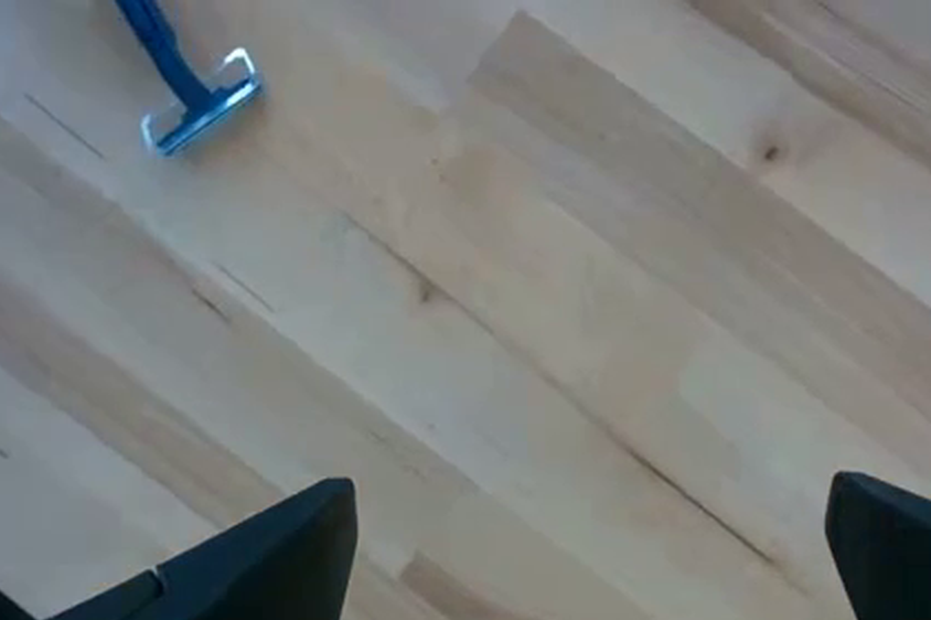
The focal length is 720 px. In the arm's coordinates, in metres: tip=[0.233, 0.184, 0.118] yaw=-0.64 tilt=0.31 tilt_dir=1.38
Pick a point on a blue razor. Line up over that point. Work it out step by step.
Blue razor: pixel (208, 102)
Where the gripper would land: (628, 422)
Offset right in the image ≈ -0.138 m
Offset up in the image ≈ 0.104 m
Image right, in the arm's axes = (cos(yaw), sin(yaw)) = (cos(-0.64), sin(-0.64)) = (0.802, -0.597)
Image up, in the arm's axes = (-sin(yaw), cos(yaw)) = (0.597, 0.802)
Move = offset right × image right + offset up × image up = -0.138 × (0.802, -0.597) + 0.104 × (0.597, 0.802) = (-0.049, 0.166) m
Goal = tip + move = (0.233, 0.184) + (-0.049, 0.166) = (0.184, 0.350) m
Length of the move = √((-0.049)² + 0.166²) = 0.173 m
Lined up already (within 0.02 m)? 0.173 ≥ 0.02, so no
